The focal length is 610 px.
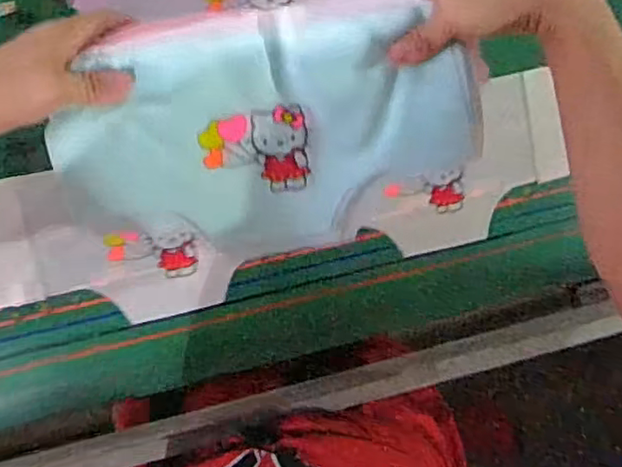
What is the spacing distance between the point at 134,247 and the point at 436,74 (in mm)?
314

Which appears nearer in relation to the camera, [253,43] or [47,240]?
[253,43]

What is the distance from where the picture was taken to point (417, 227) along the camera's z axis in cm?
61.6

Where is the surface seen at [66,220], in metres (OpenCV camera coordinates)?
(-0.227, -0.013, 0.547)

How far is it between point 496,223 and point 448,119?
0.23m

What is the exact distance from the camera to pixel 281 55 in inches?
17.13

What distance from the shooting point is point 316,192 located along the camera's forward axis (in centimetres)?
46.6

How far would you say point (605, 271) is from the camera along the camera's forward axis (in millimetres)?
438

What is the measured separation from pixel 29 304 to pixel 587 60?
496 millimetres

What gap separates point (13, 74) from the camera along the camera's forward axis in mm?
391

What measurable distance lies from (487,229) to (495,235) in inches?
0.75

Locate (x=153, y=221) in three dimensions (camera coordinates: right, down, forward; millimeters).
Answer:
(-120, -9, 451)

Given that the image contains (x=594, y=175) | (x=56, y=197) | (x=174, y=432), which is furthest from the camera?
(x=174, y=432)

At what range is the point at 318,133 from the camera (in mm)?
453

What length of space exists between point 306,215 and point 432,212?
19.1 cm

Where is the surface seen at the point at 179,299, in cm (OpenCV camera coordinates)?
(-12.8, 6.3, 58.2)

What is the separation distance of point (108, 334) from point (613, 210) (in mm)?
436

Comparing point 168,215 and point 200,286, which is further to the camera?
point 200,286

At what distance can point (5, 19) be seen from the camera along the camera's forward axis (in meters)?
0.51

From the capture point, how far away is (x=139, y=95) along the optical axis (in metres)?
0.42

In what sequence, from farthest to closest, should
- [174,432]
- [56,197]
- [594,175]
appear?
[174,432] → [56,197] → [594,175]

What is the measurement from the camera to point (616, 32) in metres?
0.39

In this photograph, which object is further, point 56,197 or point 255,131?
point 56,197
